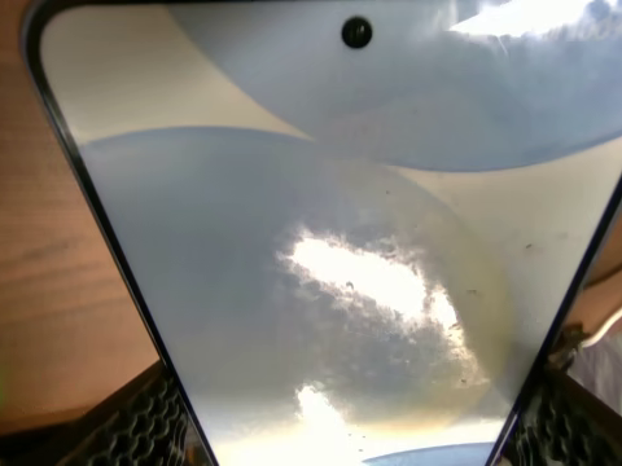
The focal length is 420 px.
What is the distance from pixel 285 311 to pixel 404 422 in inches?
1.75

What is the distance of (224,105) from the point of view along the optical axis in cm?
5.6

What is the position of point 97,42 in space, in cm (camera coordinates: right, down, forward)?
(-2.6, -2.3, 5.3)

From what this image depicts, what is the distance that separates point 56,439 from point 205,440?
4.8 centimetres

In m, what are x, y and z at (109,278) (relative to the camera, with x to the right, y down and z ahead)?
(-0.115, 0.026, 0.248)

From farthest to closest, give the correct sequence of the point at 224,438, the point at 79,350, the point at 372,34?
the point at 79,350, the point at 224,438, the point at 372,34

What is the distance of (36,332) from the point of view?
0.866 feet

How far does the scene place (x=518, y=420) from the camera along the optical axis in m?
0.091

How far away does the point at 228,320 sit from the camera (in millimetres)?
78

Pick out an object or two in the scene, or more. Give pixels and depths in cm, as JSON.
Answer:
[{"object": "phone", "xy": [347, 233], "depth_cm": 6.7}]

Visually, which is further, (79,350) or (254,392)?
(79,350)

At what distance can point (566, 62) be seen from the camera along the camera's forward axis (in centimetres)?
5.1

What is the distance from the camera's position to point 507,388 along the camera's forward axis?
8.8cm

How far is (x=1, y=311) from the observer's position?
24.4 centimetres

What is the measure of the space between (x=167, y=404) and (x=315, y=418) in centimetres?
3.3

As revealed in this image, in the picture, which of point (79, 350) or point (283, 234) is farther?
point (79, 350)

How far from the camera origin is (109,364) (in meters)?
0.308

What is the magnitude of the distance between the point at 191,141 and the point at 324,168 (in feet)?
0.062
